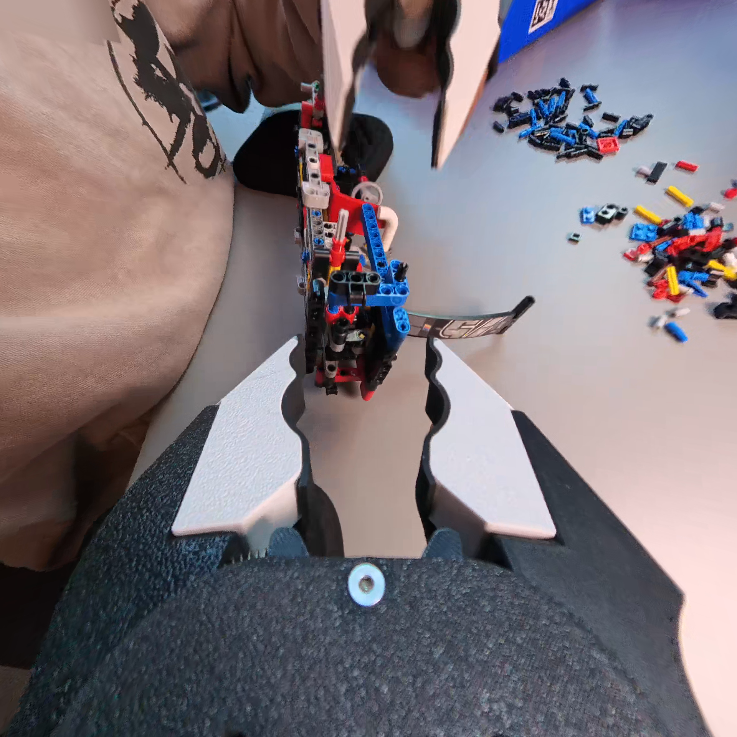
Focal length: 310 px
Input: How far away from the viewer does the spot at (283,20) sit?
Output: around 28.4 centimetres
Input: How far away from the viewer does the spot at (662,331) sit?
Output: around 21.9 centimetres
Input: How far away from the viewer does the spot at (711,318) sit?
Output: around 21.7 centimetres
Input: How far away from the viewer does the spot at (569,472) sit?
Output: around 7.3 centimetres
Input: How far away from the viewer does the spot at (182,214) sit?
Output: around 27.4 centimetres
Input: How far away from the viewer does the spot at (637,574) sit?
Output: around 5.5 centimetres
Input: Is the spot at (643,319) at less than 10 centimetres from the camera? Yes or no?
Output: no
